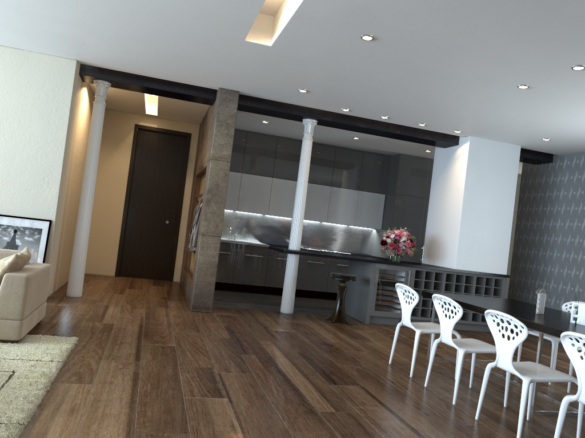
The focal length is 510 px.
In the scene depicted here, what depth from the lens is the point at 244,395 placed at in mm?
3624

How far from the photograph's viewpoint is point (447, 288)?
7948 mm

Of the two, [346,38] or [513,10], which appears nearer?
[513,10]

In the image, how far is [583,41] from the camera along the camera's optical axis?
4.05 metres

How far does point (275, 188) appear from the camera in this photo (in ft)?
31.9

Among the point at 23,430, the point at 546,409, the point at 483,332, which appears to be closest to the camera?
the point at 23,430

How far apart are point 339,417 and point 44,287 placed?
315 cm

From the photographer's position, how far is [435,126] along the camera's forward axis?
743cm

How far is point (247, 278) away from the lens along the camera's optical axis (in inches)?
361

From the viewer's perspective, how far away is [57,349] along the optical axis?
4.14 m

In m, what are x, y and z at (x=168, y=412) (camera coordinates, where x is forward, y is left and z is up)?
(3.14, 0.77, -1.20)

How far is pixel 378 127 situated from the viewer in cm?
768

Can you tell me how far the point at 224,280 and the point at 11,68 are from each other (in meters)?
4.69

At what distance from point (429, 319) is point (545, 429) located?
13.1ft

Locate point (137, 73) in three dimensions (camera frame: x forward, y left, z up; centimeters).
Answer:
(657, 201, 189)

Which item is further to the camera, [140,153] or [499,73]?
[140,153]

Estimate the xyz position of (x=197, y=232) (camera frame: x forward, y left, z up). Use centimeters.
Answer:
(731, 136, -19)

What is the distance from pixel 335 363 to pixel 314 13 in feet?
10.4

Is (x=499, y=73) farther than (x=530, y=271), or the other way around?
(x=530, y=271)

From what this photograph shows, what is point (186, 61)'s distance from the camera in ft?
19.1

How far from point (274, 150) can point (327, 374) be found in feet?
19.6

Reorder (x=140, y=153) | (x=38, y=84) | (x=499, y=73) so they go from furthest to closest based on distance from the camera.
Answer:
1. (x=140, y=153)
2. (x=38, y=84)
3. (x=499, y=73)

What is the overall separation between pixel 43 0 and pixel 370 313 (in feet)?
18.2
